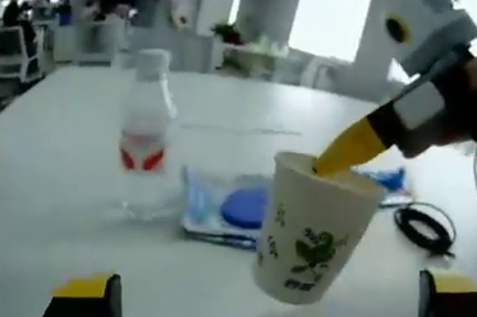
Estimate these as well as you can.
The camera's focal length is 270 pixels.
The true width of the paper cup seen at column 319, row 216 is 5cm.
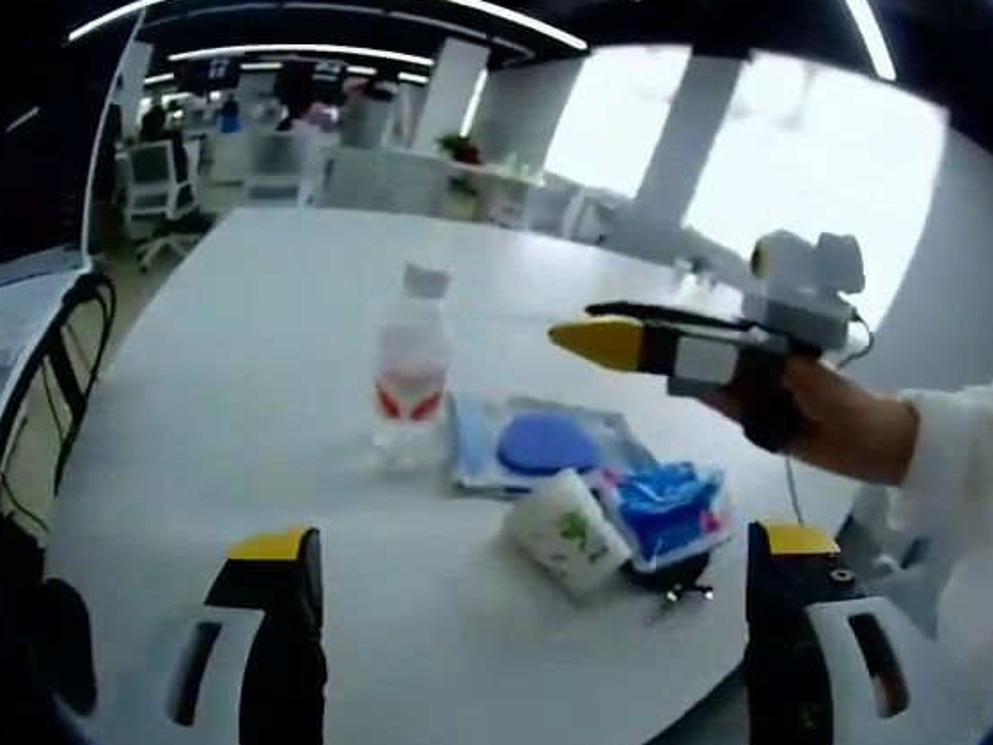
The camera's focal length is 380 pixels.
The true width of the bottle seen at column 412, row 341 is 5cm.
